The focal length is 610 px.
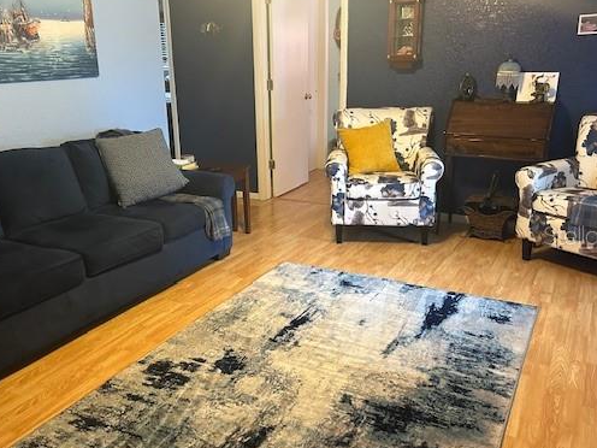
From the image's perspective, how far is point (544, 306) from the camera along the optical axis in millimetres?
3357

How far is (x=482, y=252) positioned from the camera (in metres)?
4.28

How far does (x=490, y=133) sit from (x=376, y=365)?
230 cm

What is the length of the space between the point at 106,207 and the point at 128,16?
59.8 inches

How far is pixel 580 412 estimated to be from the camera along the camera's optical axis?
2.38 meters

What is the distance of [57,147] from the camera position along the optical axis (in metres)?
3.54

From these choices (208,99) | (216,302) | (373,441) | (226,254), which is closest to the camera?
(373,441)

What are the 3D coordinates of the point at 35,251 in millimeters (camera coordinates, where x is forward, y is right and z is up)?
(2840, -1257, -129)

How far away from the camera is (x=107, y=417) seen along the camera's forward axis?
2.31 m

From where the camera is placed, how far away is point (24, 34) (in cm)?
354

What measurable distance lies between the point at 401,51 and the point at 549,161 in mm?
1425

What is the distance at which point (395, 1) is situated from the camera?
472 centimetres

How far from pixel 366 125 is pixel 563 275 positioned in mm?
1800

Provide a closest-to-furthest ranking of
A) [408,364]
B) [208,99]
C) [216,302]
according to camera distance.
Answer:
[408,364], [216,302], [208,99]

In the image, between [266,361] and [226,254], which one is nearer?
[266,361]

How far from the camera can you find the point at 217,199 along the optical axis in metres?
3.91

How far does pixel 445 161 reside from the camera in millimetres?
4807

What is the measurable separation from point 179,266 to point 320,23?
3.83 metres

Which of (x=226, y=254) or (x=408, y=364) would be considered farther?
(x=226, y=254)

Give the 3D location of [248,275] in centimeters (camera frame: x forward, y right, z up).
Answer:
(381, -32, -32)

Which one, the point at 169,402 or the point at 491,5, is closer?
the point at 169,402

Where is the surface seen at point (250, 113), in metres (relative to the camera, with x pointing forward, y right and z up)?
(5.55, -0.44, 1.01)

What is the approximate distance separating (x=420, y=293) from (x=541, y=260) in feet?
3.54
